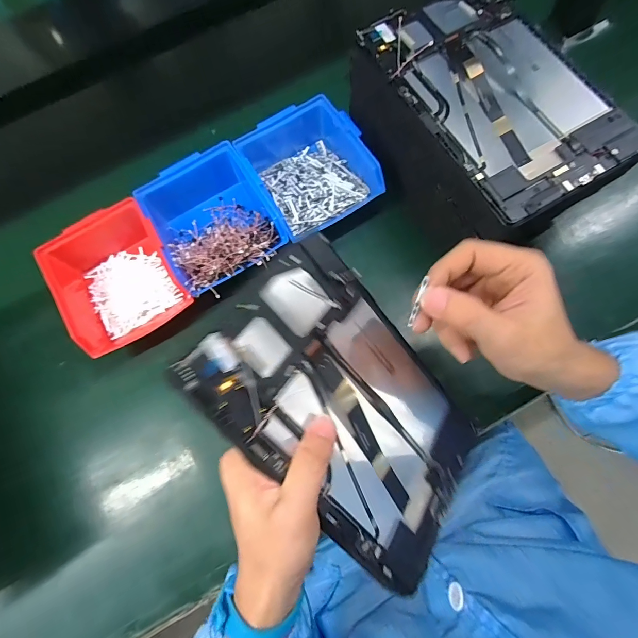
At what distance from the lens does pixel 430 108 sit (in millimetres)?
320

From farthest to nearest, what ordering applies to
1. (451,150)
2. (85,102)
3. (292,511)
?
(85,102), (451,150), (292,511)

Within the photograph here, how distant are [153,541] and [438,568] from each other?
0.913ft

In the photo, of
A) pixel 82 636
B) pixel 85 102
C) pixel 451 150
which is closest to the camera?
pixel 451 150

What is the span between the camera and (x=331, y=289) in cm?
28.0

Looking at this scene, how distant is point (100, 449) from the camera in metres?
0.381

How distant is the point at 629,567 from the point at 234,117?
1153mm

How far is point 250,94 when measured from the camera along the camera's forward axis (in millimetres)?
1014

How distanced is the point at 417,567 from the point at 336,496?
94mm

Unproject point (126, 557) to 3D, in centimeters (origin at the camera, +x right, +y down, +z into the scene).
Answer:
(-18.9, 23.4, 36.1)

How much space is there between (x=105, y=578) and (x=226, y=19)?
1.102m

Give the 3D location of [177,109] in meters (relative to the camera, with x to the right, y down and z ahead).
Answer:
(-0.377, -0.557, 0.977)

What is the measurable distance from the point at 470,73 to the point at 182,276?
32.8 cm

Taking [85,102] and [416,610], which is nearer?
[416,610]

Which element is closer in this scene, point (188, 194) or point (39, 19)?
point (188, 194)

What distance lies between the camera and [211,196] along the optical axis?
45.3cm

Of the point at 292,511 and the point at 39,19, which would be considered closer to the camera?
the point at 292,511

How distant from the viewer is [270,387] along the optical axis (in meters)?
0.235

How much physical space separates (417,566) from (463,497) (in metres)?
0.192

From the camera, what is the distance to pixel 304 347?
0.257 metres

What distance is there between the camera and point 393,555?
0.868 ft

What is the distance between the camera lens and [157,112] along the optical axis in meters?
0.958

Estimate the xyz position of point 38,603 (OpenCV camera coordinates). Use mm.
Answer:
(-270, 274, 354)
